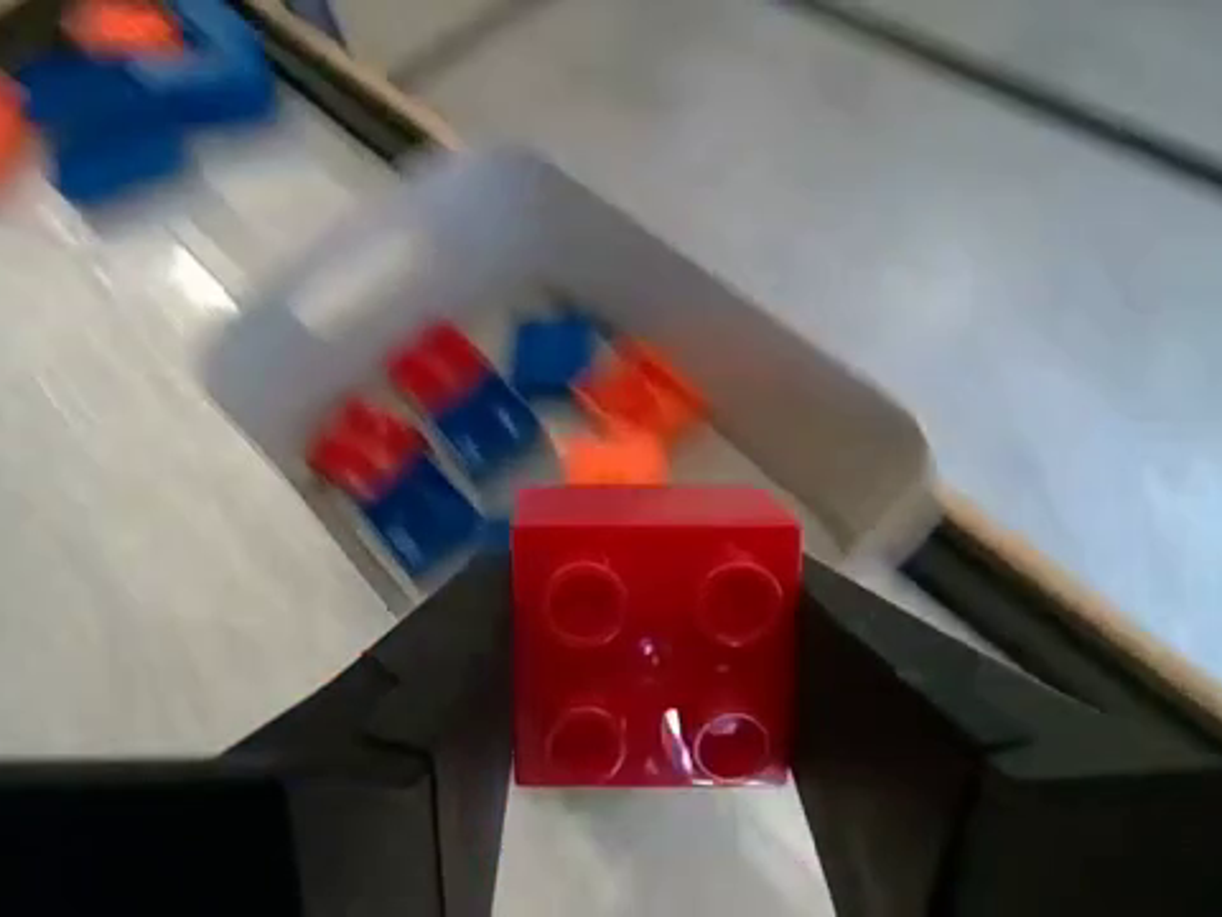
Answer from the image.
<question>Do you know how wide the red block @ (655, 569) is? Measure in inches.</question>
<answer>about 1.2 inches</answer>
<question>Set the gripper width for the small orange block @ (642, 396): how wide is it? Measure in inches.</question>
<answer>about 1.4 inches</answer>
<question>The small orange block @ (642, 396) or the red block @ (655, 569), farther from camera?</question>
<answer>the small orange block</answer>
